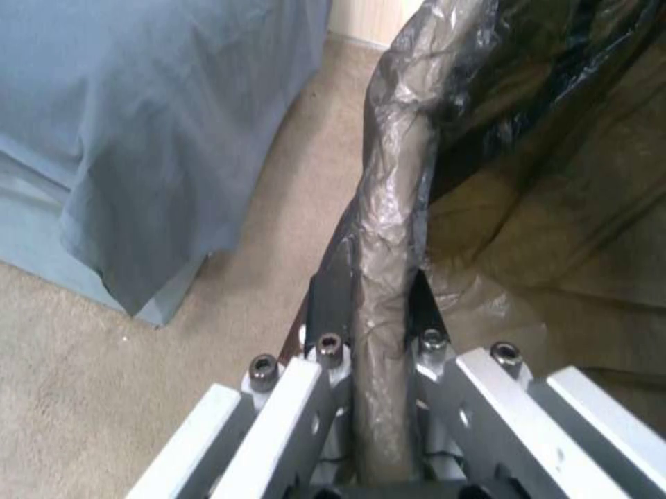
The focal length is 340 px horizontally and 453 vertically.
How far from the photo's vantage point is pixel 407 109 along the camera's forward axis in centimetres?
10.8

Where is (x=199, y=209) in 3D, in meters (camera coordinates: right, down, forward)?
(-0.135, -0.034, 0.344)

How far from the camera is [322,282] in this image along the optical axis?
4.79 inches

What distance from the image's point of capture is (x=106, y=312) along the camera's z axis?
1.581 feet

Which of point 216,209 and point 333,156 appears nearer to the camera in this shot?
point 216,209

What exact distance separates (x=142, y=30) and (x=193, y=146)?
7.9 cm

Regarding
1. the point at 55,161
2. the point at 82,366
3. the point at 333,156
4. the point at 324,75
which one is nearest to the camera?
the point at 55,161

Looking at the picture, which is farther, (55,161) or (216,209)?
(216,209)

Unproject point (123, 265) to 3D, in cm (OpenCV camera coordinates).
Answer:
(-18.8, 0.8, 30.3)

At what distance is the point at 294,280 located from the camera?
1.795 feet

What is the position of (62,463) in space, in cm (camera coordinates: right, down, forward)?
(-30.6, 18.0, 38.1)

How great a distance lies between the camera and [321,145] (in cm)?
72.4

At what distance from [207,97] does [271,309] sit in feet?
0.863

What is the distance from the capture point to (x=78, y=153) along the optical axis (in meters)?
0.265

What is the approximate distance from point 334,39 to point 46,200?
822mm

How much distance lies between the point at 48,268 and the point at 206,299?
21.4cm

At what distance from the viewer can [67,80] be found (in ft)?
0.781

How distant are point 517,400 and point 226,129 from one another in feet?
1.154

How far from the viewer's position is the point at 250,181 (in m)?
0.442

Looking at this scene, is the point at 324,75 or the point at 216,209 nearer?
the point at 216,209

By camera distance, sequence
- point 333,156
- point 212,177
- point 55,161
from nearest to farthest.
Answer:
point 55,161 < point 212,177 < point 333,156

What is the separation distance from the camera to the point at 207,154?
33.6cm

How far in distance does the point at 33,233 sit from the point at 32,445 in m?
0.190
